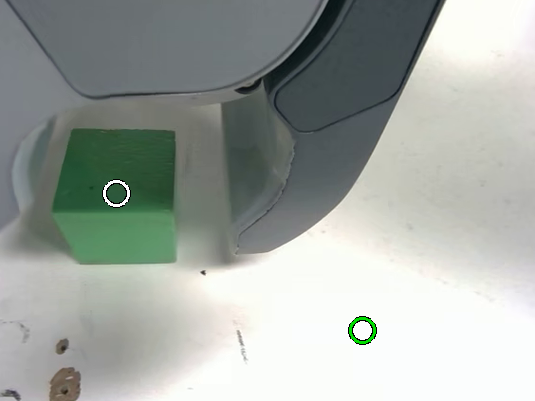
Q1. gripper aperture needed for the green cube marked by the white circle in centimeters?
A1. I'd say 3.8 cm.

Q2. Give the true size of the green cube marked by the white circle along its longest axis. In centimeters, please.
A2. Somewhere around 5.4 cm.

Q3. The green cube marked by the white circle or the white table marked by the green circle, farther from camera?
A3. Probably the white table.

